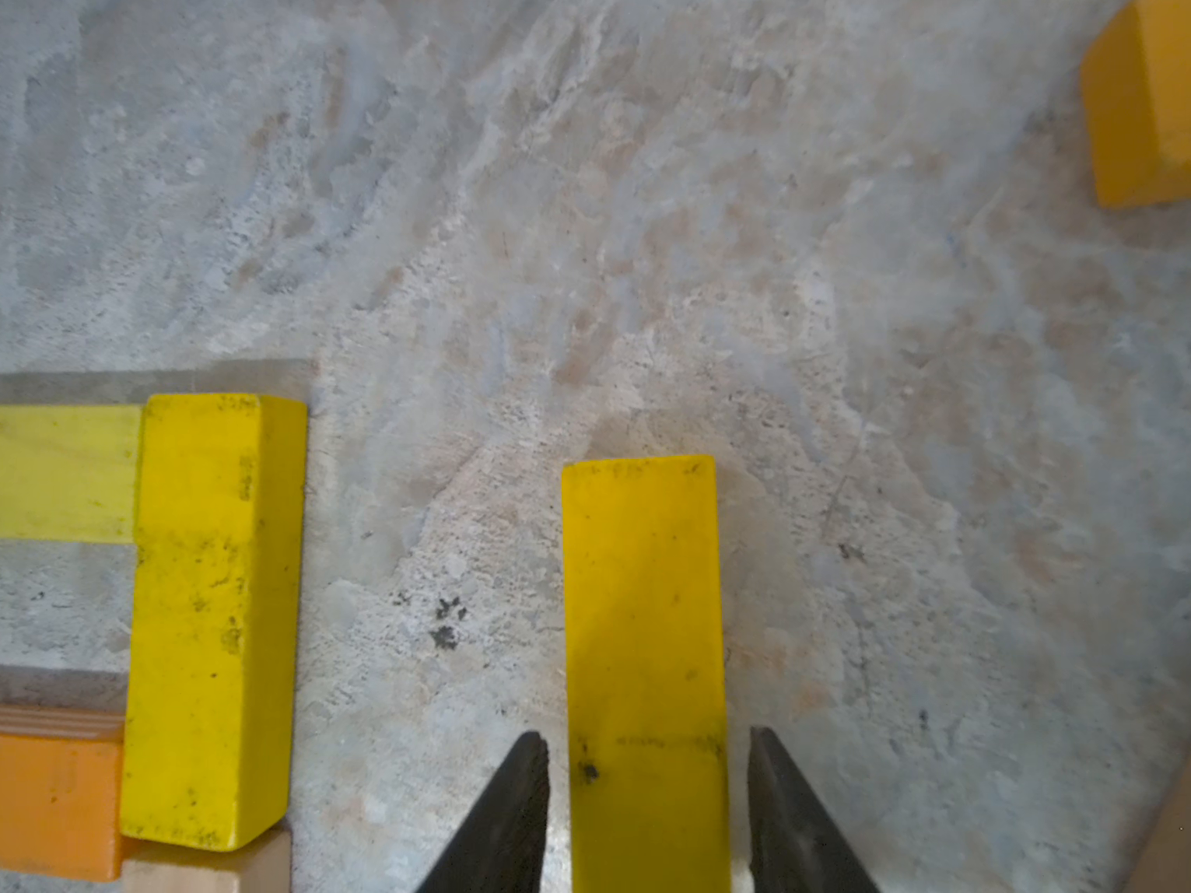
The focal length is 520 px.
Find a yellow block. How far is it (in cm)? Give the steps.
Position in the image: (649, 803)
Edges: (567, 678), (723, 673)
Size in pixels = √((723 - 567)² + (678 - 673)²) = 156 px
Actual size ≈ 2.9 cm
Distance from the camera = focal length · actual size / size in pixels = 520 · 2.9 / 156 = 9.7 cm
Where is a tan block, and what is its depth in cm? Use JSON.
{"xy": [250, 862], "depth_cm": 11.4}
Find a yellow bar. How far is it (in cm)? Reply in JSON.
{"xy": [224, 443], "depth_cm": 11.6}
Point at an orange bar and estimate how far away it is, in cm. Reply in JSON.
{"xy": [43, 829], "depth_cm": 11.9}
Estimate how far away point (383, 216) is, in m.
0.130
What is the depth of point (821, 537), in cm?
11.0
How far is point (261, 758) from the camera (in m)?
0.117
